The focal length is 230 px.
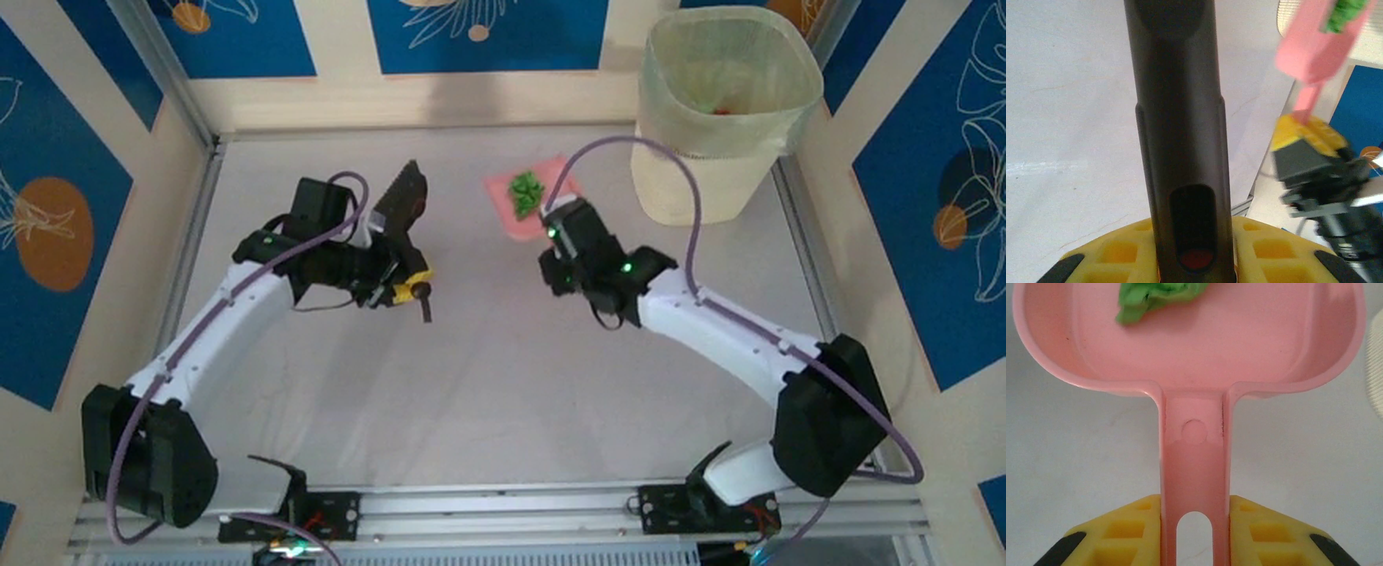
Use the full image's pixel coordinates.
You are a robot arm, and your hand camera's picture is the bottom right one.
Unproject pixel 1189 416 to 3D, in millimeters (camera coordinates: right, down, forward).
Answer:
(-1, -3, 80)

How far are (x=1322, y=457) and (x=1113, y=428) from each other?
0.784ft

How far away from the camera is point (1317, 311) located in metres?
0.114

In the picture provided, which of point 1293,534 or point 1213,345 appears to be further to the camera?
point 1213,345

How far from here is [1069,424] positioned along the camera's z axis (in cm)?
25.0

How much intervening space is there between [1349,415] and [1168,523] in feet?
0.952

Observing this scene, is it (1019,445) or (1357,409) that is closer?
(1019,445)

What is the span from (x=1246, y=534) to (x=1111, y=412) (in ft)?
0.740

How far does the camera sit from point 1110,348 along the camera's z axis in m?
0.115

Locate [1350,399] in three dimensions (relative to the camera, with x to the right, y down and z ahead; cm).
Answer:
(19.8, -3.2, 29.0)

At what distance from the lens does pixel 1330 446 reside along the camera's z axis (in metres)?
0.269

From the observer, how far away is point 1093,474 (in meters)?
0.238

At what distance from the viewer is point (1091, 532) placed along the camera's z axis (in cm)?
6.4

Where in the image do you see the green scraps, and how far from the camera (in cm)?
(1156,297), 11.7 cm

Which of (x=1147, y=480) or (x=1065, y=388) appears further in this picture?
(x=1065, y=388)

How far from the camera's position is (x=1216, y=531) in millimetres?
74

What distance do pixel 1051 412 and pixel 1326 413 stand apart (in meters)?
0.320

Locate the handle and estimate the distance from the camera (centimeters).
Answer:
[1194,471], 7.9 centimeters

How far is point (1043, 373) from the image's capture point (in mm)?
265
